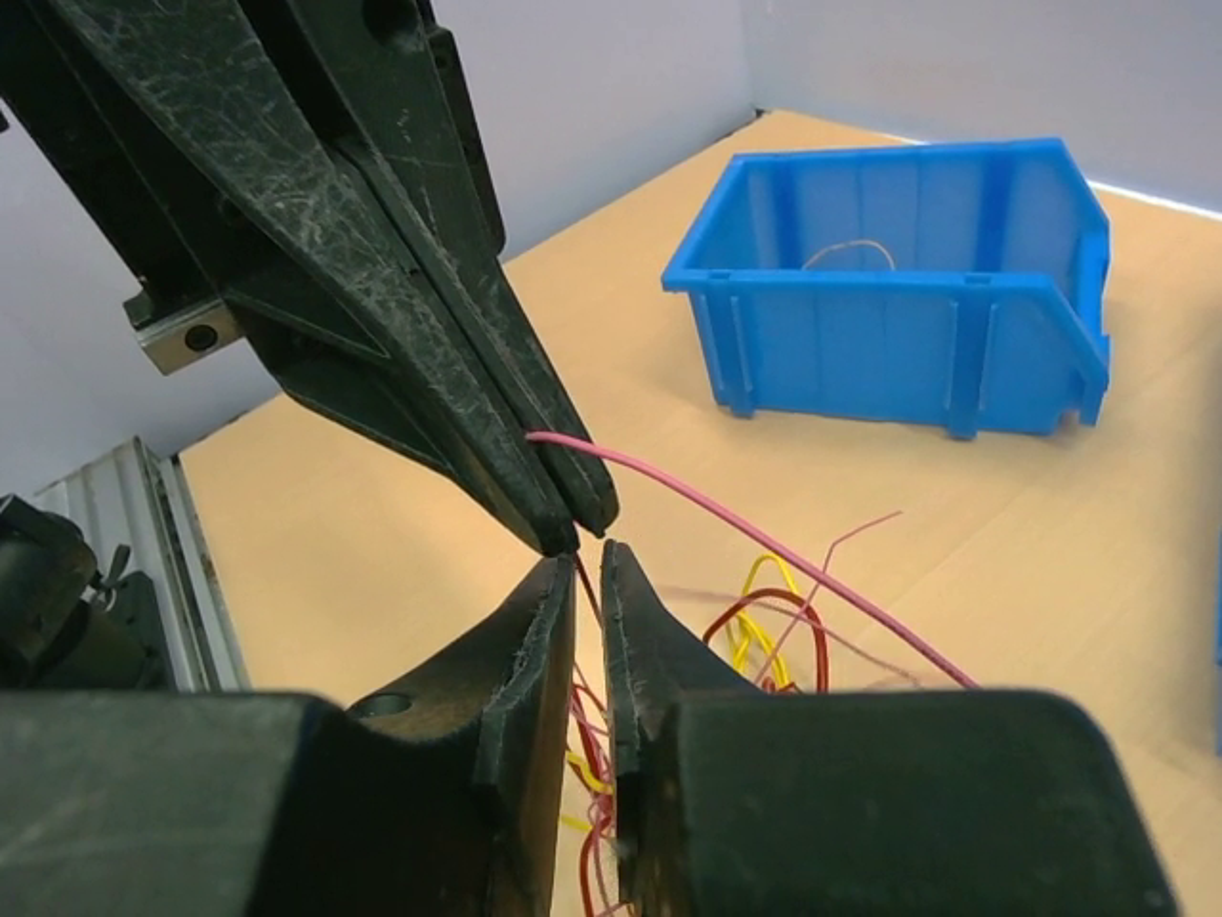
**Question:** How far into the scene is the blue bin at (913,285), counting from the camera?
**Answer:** Looks like 38.2 centimetres.

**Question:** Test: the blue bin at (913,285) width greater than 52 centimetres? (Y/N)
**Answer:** N

